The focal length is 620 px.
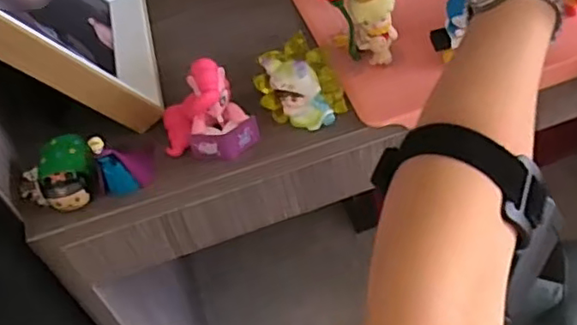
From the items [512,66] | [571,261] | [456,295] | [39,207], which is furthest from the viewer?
[571,261]

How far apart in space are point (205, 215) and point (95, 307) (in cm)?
12.8

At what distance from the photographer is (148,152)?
481mm

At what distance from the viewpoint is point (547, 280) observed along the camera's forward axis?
0.90 m

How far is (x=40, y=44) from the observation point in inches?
16.64

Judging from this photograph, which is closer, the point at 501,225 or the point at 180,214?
the point at 501,225

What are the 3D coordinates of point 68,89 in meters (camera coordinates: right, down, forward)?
(-0.155, -0.052, 0.447)

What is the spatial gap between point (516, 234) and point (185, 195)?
0.26 metres

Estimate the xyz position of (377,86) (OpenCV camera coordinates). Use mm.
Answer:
(72, -61, 499)

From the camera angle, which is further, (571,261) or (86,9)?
(571,261)

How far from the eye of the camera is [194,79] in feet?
1.42

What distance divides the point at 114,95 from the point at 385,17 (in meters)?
0.21

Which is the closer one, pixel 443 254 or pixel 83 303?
pixel 443 254

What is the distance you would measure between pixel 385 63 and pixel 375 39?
0.083 ft

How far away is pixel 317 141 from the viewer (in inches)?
18.90

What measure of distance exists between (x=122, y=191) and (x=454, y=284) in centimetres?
28.3

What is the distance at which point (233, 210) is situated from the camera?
19.66 inches

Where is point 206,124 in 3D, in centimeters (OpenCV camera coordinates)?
(-5.8, -2.7, 44.7)

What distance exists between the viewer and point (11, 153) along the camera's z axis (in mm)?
484

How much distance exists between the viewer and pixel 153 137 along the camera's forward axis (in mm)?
488

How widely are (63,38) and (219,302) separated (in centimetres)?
77.6

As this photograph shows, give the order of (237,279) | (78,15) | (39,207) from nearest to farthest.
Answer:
(39,207) → (78,15) → (237,279)

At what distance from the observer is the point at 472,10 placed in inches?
14.85
